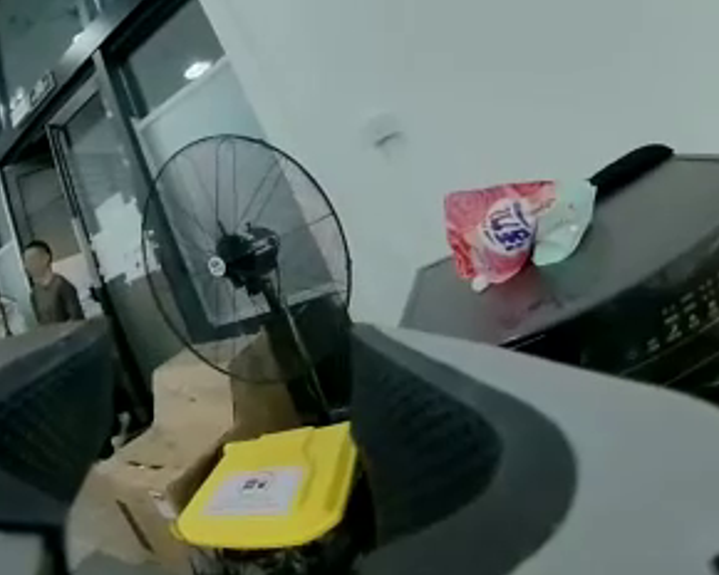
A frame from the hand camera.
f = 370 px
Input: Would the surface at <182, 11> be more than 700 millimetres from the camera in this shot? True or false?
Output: true
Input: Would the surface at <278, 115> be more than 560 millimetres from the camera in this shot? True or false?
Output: true
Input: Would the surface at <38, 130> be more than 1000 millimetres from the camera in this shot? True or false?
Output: true
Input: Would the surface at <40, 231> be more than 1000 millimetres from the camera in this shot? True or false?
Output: true
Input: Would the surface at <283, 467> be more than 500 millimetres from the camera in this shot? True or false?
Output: true
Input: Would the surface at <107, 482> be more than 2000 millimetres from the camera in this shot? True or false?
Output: false
